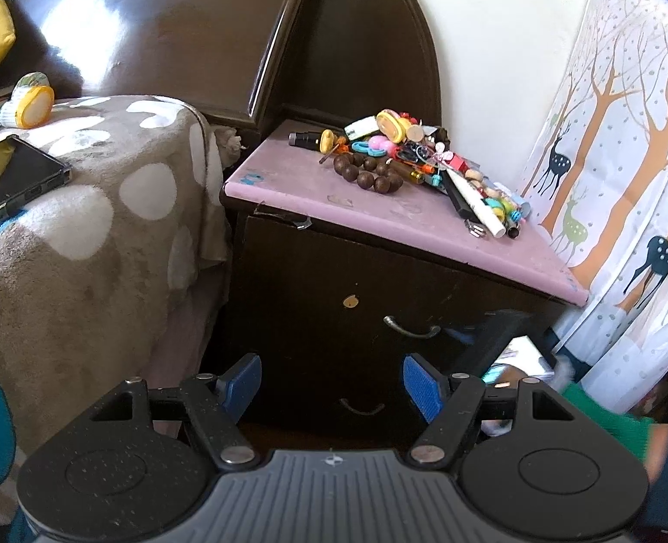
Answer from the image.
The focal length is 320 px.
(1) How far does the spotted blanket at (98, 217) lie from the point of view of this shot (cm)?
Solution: 18.6
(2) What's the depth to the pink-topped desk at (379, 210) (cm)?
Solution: 31.7
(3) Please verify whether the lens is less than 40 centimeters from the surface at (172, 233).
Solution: yes
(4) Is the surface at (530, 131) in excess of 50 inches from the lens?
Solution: no
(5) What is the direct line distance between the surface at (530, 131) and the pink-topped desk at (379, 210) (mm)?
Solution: 551
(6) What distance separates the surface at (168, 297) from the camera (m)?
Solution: 0.287
